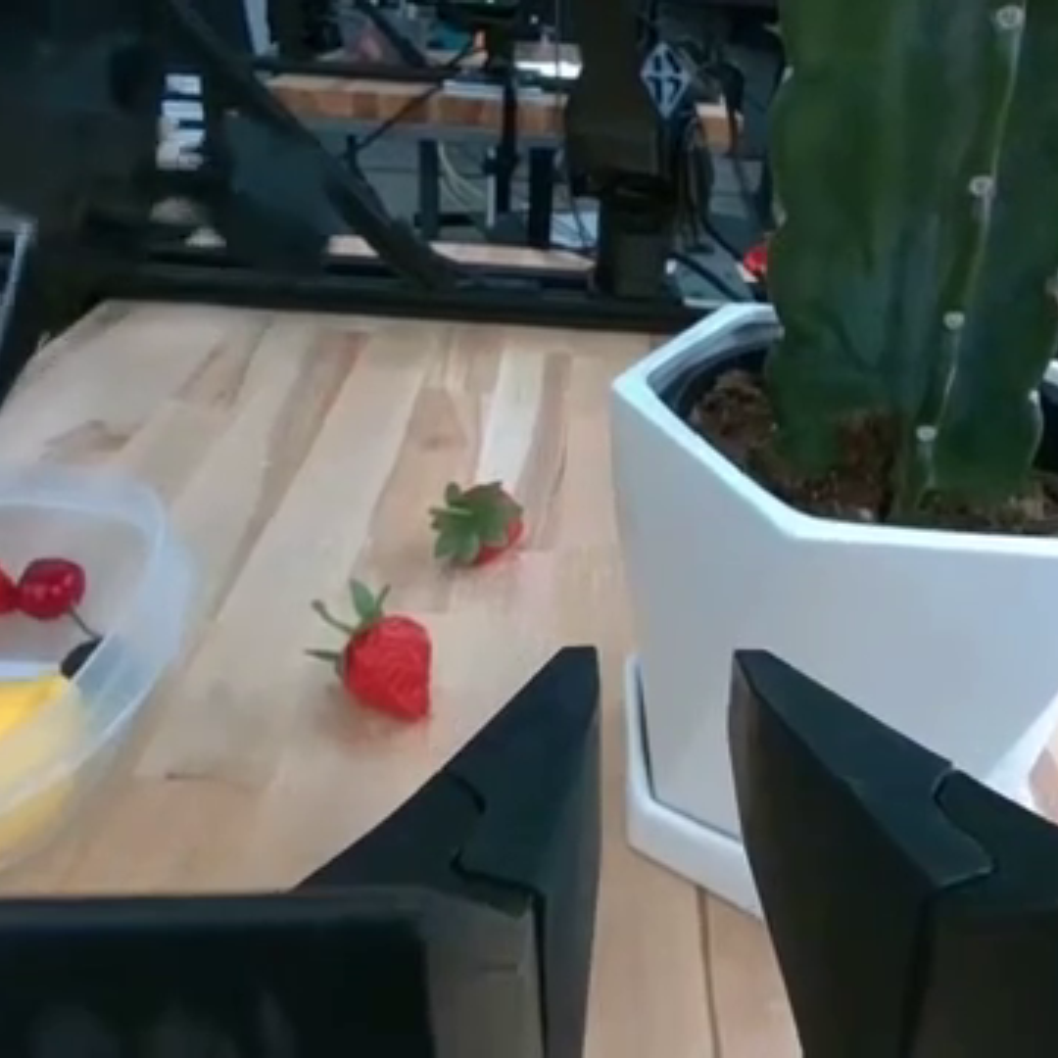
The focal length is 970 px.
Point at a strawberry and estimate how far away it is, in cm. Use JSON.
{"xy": [383, 662], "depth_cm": 31.9}
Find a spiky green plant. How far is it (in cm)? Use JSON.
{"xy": [944, 92], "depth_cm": 18.5}
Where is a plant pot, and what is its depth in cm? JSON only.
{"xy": [938, 621], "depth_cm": 19.9}
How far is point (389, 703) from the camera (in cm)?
32.2
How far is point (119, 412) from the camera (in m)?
0.507
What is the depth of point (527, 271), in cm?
69.0
